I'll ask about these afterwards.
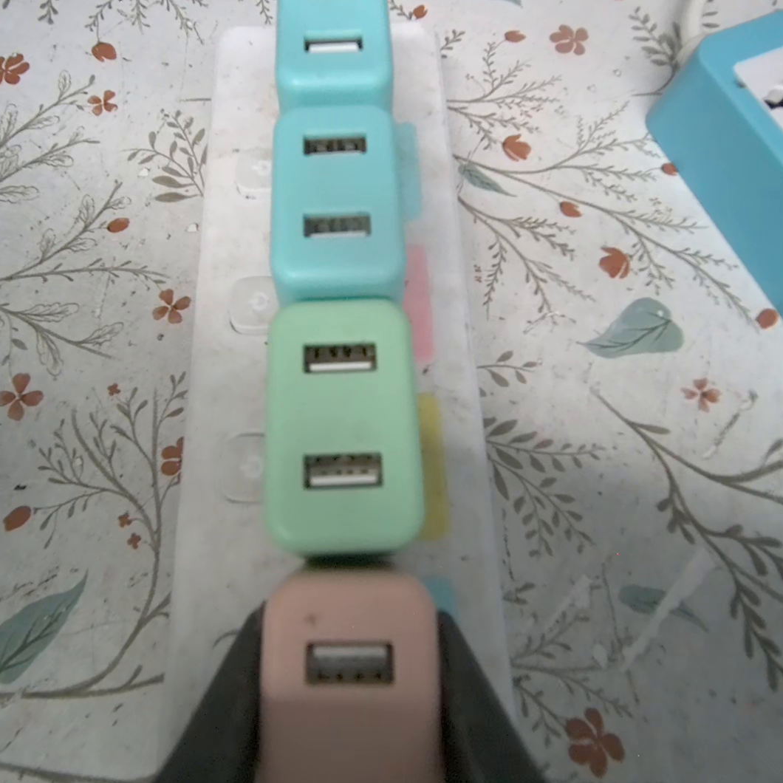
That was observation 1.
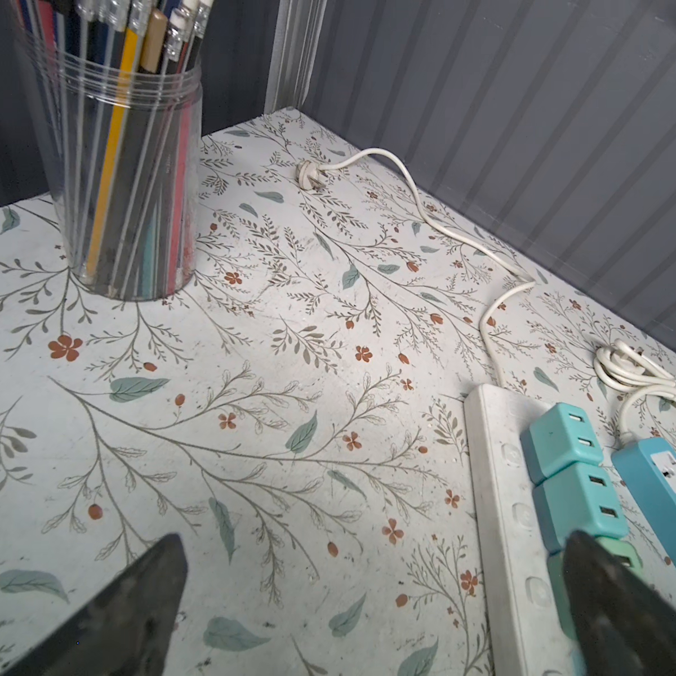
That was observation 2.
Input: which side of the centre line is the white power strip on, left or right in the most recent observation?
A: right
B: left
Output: A
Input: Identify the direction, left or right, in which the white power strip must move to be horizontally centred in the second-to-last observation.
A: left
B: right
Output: B
